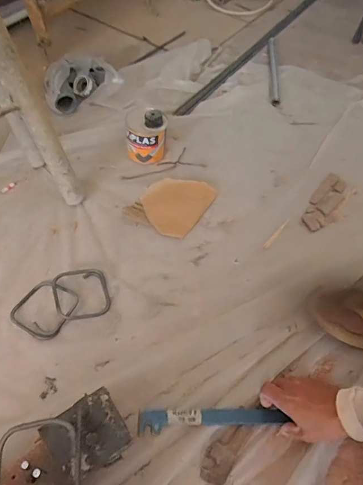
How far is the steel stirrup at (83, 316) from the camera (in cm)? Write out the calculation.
Endpoints: (53, 295), (110, 295)
Real size ≈ 10.3 cm
Size in pixels = 110 - 53 = 57 px
Focal length ≈ 370 px
Depth = focal length × real size / size in pixels = 370 × 10.3 / 57 = 66.9 cm
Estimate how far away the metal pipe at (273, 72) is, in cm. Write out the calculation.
Endpoints: (272, 38), (275, 106)
Real size ≈ 21.7 cm
Size in pixels = √((275 - 272)² + (106 - 38)²) = 68 px
Depth = focal length × real size / size in pixels = 370 × 21.7 / 68 = 118.1 cm
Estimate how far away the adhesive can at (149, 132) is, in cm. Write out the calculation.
Endpoints: (146, 108), (146, 164)
Real size ≈ 13.2 cm
Size in pixels = 164 - 108 = 56 px
Depth = focal length × real size / size in pixels = 370 × 13.2 / 56 = 87.2 cm
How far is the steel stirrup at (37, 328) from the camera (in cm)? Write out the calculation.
Endpoints: (59, 284), (27, 333)
Real size ≈ 10.4 cm
Size in pixels = √((59 - 27)² + (333 - 284)²) = 59 px
Depth = focal length × real size / size in pixels = 370 × 10.4 / 59 = 65.2 cm
